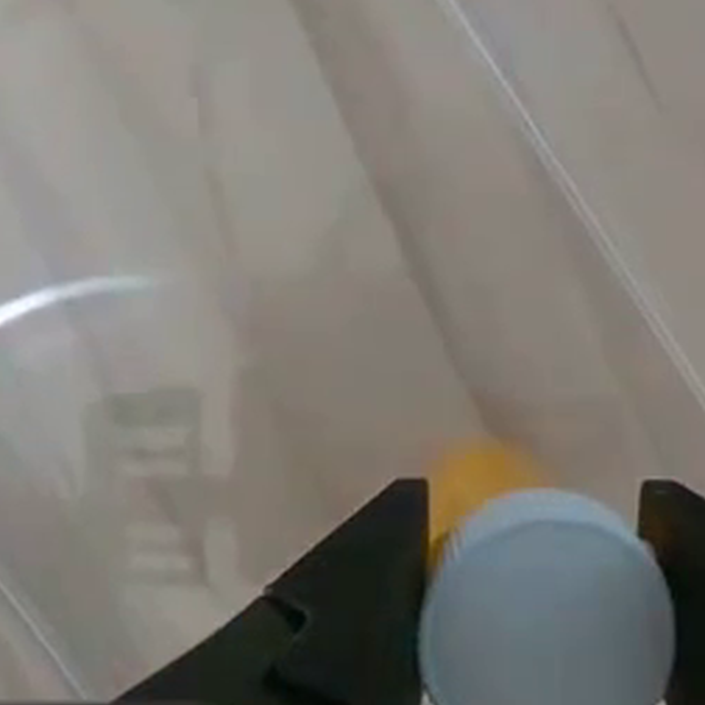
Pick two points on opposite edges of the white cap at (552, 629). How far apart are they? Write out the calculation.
Actual span ≈ 2.4 cm
Edges: (422, 629), (672, 629)
Apparent span = 672 - 422 = 250 px
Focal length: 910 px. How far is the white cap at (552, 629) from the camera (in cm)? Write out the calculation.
Depth = focal length * actual span / apparent span = 910 * 2.4 / 250 = 8.7 cm
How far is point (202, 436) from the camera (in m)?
0.157
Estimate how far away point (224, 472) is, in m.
0.158
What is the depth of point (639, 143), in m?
0.165
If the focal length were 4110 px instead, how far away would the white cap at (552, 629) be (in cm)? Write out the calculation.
Depth = focal length * actual span / apparent span = 4110 * 2.4 / 250 = 39.5 cm
